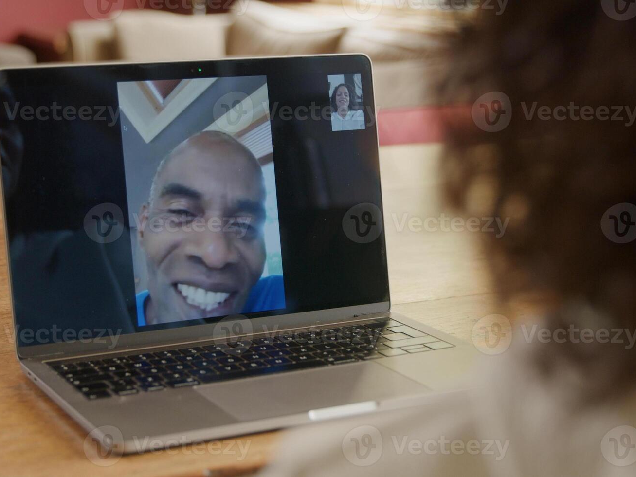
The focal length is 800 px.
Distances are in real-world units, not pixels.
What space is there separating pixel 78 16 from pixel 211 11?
134cm

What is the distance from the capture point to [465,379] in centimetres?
67

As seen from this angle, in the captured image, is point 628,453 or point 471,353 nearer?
point 628,453

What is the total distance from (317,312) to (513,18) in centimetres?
60

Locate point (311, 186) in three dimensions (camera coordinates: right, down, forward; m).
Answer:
(-0.01, -0.06, 0.89)

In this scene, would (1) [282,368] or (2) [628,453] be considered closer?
(2) [628,453]

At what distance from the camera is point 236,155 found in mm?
844

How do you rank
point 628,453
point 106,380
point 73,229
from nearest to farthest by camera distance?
point 628,453 < point 106,380 < point 73,229

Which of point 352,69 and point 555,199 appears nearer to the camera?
point 555,199

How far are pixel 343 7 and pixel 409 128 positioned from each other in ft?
11.9

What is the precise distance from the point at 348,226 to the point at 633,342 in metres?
0.60

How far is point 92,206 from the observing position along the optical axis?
81 cm

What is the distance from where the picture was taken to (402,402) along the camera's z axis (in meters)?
0.64

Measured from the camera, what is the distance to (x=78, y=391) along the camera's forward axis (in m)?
0.66

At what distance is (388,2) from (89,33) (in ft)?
10.0

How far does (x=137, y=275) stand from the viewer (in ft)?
2.67

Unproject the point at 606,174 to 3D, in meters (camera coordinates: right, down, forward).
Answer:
(0.10, -0.02, 0.28)

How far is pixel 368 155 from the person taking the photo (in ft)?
3.04

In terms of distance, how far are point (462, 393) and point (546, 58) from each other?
230mm

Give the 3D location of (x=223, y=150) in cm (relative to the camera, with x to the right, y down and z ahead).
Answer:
(-10, -9, 84)

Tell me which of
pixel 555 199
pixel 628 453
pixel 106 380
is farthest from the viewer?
pixel 106 380

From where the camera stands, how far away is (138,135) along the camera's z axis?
0.82m

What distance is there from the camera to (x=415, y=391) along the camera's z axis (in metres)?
0.66
